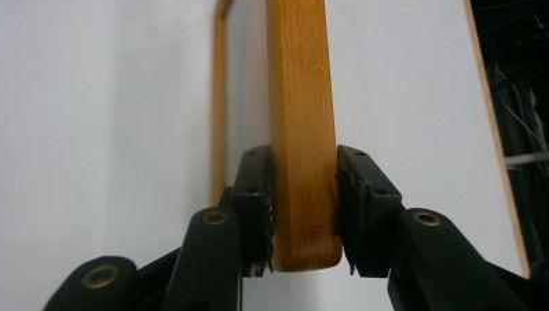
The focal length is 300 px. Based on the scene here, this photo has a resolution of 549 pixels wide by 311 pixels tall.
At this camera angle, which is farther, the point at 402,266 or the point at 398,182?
the point at 398,182

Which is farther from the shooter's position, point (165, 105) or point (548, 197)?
point (548, 197)

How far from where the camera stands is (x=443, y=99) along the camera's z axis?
13.43 inches

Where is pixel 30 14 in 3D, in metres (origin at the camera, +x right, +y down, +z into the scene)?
(-0.140, -0.081, 0.171)

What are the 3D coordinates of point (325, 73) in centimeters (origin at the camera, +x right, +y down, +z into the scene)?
(1.6, -2.6, 9.5)

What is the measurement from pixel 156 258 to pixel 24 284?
0.062 m

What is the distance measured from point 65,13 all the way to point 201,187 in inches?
5.27

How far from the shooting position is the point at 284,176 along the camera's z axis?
86mm

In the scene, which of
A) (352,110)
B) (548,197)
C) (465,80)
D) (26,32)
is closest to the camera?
(26,32)

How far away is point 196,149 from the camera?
0.200 meters

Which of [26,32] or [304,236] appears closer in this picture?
[304,236]

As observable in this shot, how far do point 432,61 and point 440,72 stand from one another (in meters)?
0.017

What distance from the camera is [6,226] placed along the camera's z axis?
0.149 meters

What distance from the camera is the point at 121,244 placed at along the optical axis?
17.0cm

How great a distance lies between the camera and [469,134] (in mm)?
353

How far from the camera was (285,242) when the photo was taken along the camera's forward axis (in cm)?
8.5

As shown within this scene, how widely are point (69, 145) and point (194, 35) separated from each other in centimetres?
11.1

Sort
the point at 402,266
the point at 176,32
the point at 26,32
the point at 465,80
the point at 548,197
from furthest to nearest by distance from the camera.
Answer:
1. the point at 548,197
2. the point at 465,80
3. the point at 176,32
4. the point at 26,32
5. the point at 402,266

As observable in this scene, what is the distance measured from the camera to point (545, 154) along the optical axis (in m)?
1.356

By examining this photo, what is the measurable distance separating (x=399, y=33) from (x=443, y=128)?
0.115 meters

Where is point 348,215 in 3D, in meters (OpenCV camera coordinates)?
(0.020, 0.016, 0.081)

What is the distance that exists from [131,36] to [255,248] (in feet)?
0.586

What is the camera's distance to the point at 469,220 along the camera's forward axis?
0.322m
